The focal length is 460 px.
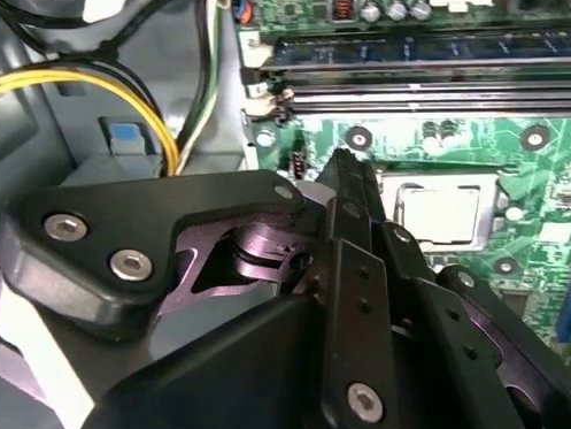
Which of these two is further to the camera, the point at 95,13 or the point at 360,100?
the point at 360,100

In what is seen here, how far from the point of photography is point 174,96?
0.220 meters

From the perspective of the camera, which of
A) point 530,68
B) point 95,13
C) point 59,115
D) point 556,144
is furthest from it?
point 59,115

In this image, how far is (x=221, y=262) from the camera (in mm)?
112

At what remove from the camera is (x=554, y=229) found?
212 mm

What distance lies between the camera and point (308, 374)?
0.231ft

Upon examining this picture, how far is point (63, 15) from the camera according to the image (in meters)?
0.207

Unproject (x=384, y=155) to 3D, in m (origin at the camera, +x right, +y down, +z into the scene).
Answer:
(0.046, -0.027, 0.207)

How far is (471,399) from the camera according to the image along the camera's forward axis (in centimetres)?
7.1

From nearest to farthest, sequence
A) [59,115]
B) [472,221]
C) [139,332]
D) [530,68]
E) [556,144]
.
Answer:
[139,332]
[530,68]
[556,144]
[472,221]
[59,115]

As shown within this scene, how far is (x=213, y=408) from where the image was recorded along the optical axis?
0.061 m

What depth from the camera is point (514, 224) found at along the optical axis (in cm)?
21.6

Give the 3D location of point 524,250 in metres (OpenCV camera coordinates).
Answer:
(0.122, 0.018, 0.224)

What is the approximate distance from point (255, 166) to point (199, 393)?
179 millimetres

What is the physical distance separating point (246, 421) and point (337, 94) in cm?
15.2

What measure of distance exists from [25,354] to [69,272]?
18 millimetres

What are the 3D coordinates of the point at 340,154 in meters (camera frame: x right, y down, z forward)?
(0.019, -0.021, 0.158)

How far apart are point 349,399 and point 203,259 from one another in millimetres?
51

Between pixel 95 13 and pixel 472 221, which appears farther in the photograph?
pixel 472 221

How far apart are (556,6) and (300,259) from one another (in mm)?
132

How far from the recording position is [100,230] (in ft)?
0.251

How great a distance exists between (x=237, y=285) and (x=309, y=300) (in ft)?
0.090

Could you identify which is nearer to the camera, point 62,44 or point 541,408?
point 541,408
